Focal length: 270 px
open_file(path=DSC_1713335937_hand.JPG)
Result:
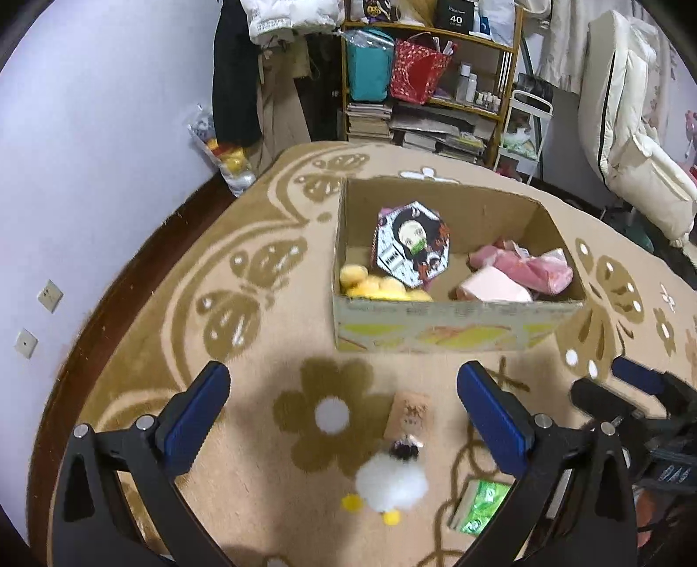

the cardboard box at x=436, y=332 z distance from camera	23 centimeters
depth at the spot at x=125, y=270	83 centimeters
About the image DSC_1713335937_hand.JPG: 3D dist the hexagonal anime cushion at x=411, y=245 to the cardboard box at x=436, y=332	8 centimeters
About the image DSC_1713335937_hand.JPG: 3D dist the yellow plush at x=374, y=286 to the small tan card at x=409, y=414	13 centimeters
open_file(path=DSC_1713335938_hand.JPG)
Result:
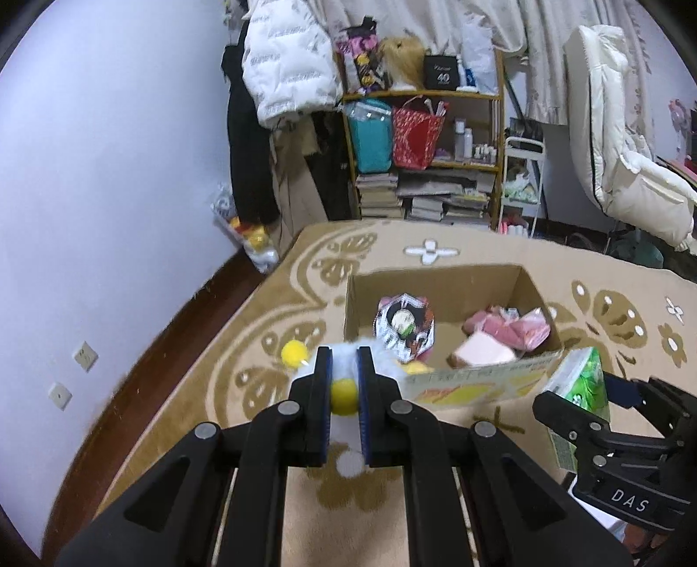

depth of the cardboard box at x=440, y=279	34 centimeters
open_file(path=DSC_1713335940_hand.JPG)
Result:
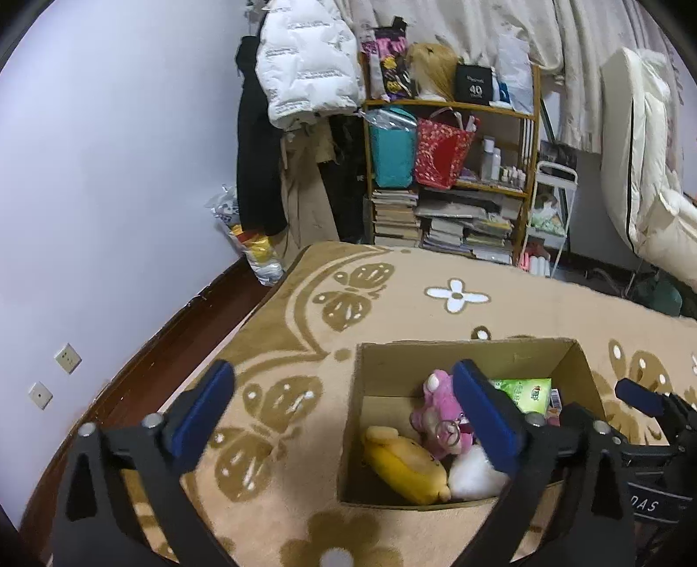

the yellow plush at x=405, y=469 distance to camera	17 centimeters
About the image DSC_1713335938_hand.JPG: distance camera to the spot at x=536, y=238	125 centimeters
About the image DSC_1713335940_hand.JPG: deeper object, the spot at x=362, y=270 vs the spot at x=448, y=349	The spot at x=362, y=270
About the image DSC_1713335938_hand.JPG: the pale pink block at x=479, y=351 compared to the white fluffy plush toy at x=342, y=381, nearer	The white fluffy plush toy
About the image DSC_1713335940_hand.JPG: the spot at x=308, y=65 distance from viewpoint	61 centimeters
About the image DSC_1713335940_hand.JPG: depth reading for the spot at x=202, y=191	98 centimeters
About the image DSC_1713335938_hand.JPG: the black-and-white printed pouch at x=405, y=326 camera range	27 centimeters
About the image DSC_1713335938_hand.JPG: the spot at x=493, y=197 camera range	111 centimeters
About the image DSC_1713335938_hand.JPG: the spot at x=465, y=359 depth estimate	30 centimeters
